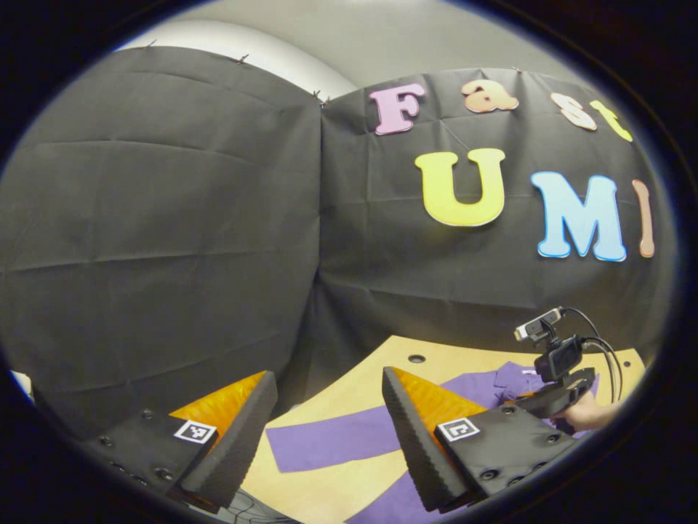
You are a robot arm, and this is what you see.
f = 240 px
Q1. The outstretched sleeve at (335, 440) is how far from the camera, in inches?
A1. 12.3 in, roughly.

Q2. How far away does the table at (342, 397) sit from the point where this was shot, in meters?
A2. Roughly 0.465 m.

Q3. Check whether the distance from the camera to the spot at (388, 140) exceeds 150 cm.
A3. No

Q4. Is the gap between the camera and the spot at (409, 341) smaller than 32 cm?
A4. No

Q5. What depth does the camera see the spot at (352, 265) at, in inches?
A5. The camera is 41.7 in from the spot at (352, 265).

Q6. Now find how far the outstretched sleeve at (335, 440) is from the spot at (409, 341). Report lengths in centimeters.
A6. 54.4 cm or so.

